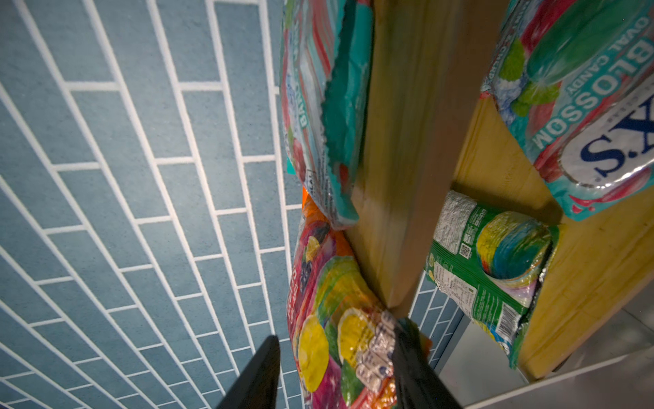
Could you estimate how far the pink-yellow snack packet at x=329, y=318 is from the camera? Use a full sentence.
Seen from the camera, the pink-yellow snack packet at x=329, y=318 lies at a depth of 119 mm.

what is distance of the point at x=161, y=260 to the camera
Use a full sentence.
The point at x=161, y=260 lies at roughly 297 mm from the camera.

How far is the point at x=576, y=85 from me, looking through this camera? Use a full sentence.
Measured from the camera, the point at x=576, y=85 is 140 mm away.

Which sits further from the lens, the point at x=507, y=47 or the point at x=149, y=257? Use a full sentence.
Between the point at x=149, y=257 and the point at x=507, y=47, the object deeper in the scene is the point at x=149, y=257.

